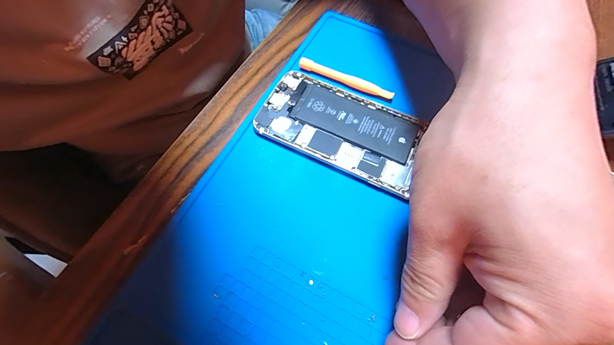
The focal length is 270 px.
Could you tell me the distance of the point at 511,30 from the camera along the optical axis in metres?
0.105

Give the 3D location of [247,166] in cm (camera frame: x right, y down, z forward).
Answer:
(-4.4, -0.4, 20.2)

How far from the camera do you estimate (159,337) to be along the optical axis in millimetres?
156

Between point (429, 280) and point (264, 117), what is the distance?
15.6cm

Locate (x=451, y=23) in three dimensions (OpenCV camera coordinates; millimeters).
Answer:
(73, -76, 139)

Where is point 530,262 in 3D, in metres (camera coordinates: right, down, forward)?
(0.069, 0.028, 0.084)

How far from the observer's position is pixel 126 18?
0.212 m

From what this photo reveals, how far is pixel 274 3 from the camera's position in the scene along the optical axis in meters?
0.602

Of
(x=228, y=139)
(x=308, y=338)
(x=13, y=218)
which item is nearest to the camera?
(x=308, y=338)

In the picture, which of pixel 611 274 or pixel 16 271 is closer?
pixel 611 274

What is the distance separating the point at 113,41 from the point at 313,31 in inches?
6.61

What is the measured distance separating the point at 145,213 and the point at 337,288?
0.139 meters

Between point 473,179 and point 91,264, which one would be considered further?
point 91,264

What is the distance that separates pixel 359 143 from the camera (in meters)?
0.205

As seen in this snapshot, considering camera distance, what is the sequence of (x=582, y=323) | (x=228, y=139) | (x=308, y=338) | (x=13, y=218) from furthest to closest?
(x=13, y=218), (x=228, y=139), (x=308, y=338), (x=582, y=323)

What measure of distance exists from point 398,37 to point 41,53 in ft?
0.927

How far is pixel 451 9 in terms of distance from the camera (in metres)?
0.139

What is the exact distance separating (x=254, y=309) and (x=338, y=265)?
5.8 centimetres

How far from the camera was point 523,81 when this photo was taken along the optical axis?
9.6cm

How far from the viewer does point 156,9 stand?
0.230 meters

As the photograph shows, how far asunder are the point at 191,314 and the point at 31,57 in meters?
0.206

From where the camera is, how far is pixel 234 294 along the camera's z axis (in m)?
0.168

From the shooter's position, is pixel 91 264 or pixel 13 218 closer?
pixel 91 264
